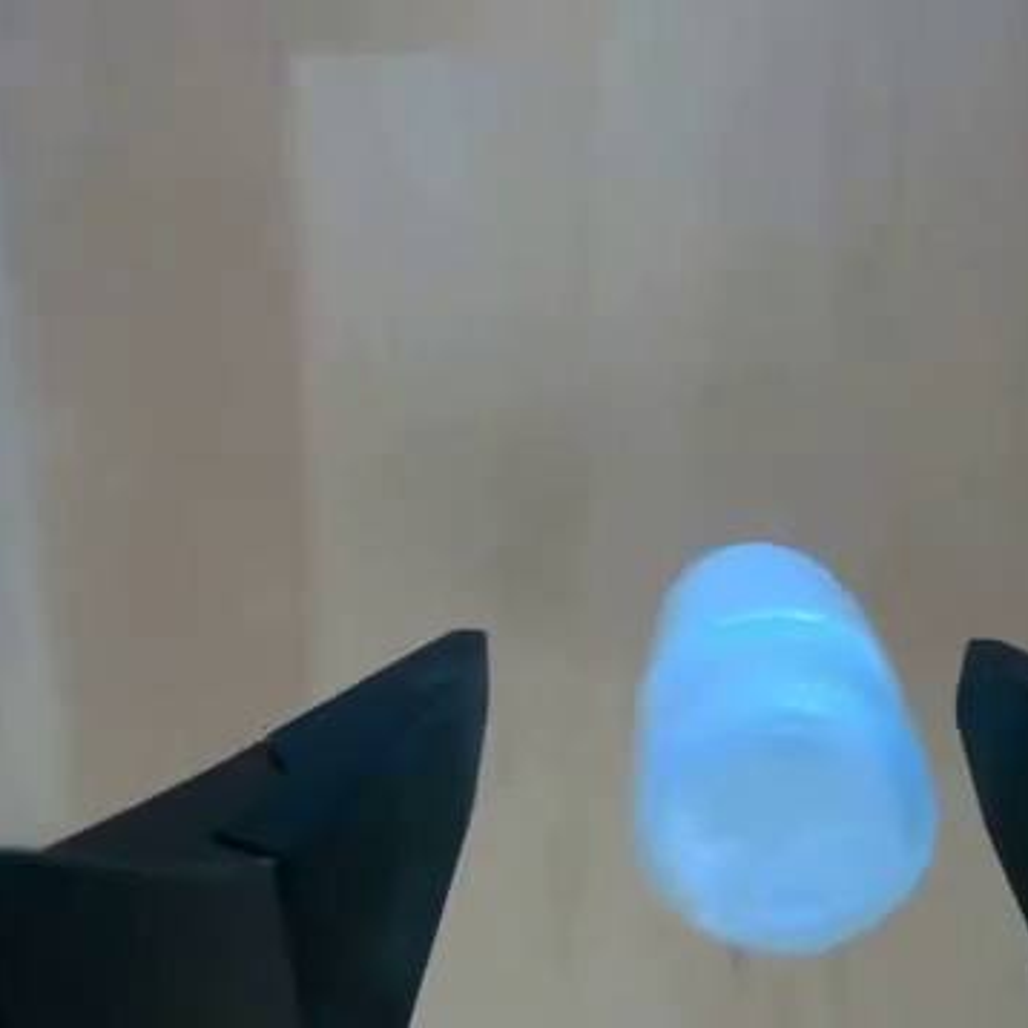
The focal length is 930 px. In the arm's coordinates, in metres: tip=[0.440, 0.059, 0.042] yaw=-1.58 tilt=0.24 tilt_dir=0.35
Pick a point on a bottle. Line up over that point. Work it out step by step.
Bottle: pixel (779, 748)
Going straight down, the gripper lands at: (728, 681)
Gap right in the picture ≈ 0.005 m
Gap up in the picture ≈ -0.001 m
Picture right, in the arm's axes = (cos(yaw), sin(yaw)) = (cos(-1.58), sin(-1.58)) = (-0.009, -1.000)
Picture up, in the arm's axes = (-sin(yaw), cos(yaw)) = (1.000, -0.009)
Move = gap right * picture right + gap up * picture up = 0.005 * (-0.009, -1.000) + (-0.001) * (1.000, -0.009) = (-0.001, -0.005) m
Goal = tip + move = (0.440, 0.059) + (-0.001, -0.005) = (0.439, 0.054) m
Length of the move = sqrt((-0.001)^2 + (-0.005)^2) = 0.005 m
Already lined up (within 0.02 m)? 0.005 < 0.02, so yes
